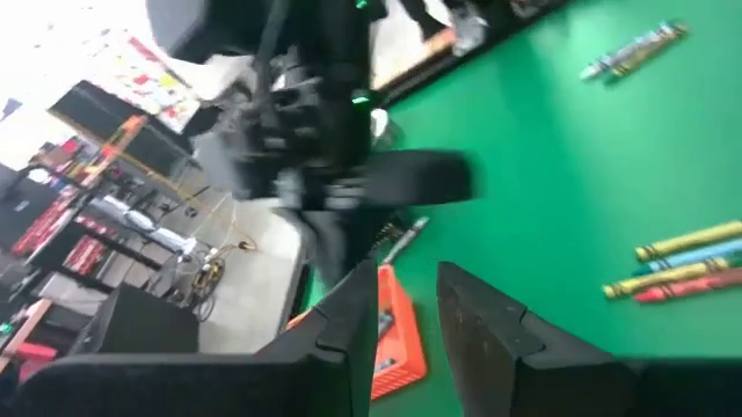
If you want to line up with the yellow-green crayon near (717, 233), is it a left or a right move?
Right
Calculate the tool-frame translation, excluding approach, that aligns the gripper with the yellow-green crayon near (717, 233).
23.7 centimetres right, then 5.1 centimetres down
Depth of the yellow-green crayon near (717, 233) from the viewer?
26.8 centimetres
